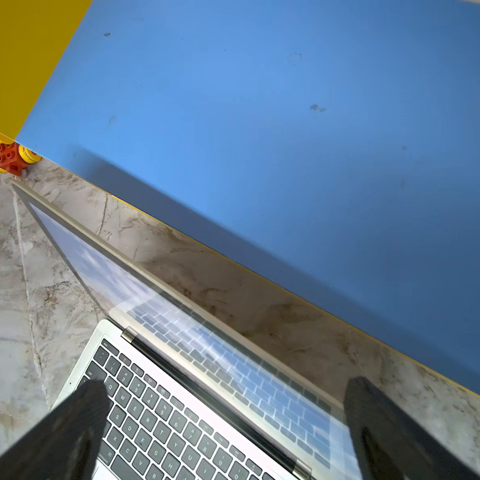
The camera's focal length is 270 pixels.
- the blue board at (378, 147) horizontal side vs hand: right
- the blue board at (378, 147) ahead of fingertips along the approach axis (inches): 4
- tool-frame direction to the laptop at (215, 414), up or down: down
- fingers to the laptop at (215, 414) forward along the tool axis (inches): 4
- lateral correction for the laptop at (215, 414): left
